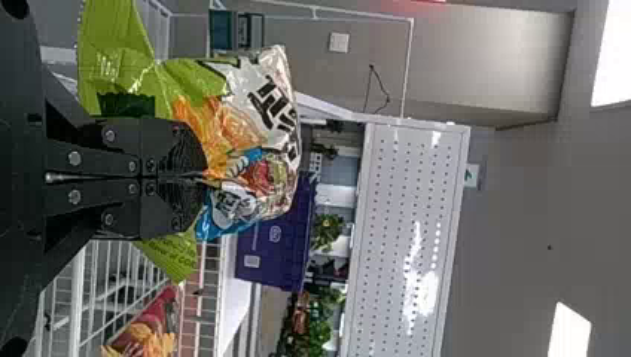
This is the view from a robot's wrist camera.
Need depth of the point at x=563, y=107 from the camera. 7.0 ft
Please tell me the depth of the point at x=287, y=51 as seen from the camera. 7.5 ft
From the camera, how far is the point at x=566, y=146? 6.8 ft
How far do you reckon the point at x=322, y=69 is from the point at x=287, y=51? 0.9 ft
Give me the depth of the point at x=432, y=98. 7.3 ft
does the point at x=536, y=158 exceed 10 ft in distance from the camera no
